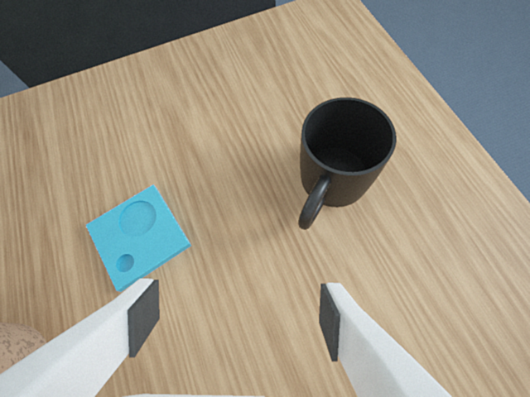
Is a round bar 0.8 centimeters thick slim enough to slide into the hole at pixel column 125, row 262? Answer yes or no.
yes

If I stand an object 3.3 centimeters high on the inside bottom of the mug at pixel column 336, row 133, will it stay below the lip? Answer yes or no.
yes

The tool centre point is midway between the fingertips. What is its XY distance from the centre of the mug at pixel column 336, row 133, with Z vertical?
14.3 centimeters

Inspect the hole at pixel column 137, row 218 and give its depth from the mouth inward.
0.3 centimeters

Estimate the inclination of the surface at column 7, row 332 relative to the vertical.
2 deg

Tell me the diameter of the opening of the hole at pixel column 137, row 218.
3.5 centimeters

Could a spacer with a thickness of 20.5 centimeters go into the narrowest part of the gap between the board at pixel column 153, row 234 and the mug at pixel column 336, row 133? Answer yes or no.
no

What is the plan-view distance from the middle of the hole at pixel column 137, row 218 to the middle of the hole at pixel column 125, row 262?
4.1 centimeters

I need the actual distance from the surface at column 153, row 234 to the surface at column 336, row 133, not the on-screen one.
19.0 centimeters

